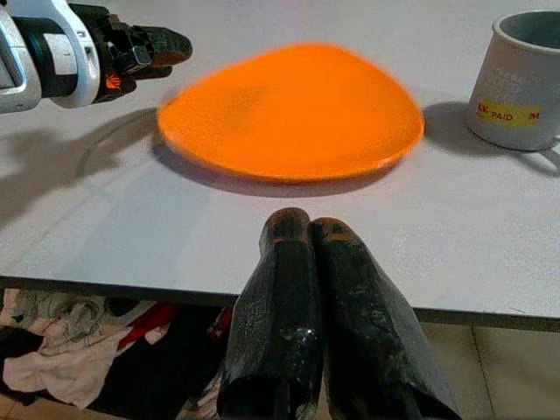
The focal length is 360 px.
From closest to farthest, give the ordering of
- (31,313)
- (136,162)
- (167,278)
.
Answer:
(167,278)
(136,162)
(31,313)

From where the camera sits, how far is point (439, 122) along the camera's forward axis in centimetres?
31.5

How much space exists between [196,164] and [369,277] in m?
0.254

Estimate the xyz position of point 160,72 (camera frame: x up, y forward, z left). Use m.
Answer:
(0.111, 0.291, 0.099)

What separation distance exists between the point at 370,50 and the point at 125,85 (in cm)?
30.6

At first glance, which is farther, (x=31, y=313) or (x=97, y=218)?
(x=31, y=313)

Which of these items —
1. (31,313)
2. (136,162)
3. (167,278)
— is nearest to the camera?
(167,278)

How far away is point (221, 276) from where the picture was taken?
0.720 ft

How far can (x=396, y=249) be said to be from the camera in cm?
22.6

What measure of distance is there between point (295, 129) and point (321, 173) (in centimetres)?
6.7

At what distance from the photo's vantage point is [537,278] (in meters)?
0.204

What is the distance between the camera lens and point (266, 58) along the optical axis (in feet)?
1.300

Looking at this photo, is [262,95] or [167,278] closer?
[167,278]

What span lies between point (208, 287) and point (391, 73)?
0.309 m

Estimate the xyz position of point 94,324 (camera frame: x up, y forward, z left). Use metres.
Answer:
(-0.235, 0.706, 0.371)

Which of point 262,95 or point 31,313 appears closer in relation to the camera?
point 262,95

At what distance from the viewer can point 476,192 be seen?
0.255 meters

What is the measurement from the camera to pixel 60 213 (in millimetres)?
267

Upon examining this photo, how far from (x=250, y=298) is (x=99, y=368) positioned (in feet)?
2.471

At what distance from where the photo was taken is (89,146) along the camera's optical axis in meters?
0.326

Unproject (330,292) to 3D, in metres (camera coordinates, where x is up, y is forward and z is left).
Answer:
(-0.016, 0.065, -0.009)

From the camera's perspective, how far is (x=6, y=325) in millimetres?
685

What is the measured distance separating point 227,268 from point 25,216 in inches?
6.64
